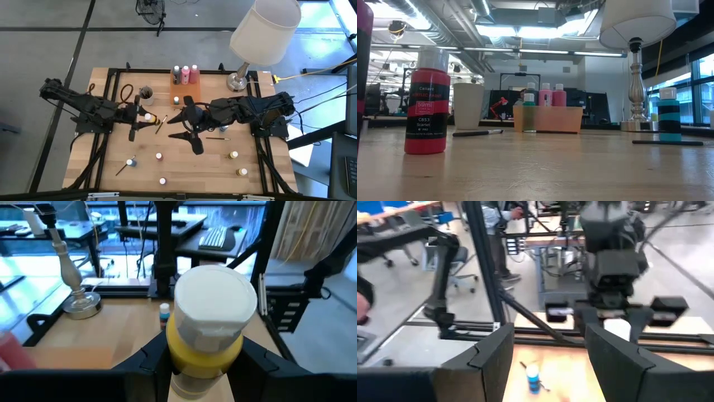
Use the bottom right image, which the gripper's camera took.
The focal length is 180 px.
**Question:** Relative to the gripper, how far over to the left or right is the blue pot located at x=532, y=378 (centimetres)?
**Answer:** Left: 1.6 cm.

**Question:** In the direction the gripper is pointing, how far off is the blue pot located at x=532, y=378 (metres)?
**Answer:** 0.283 m.

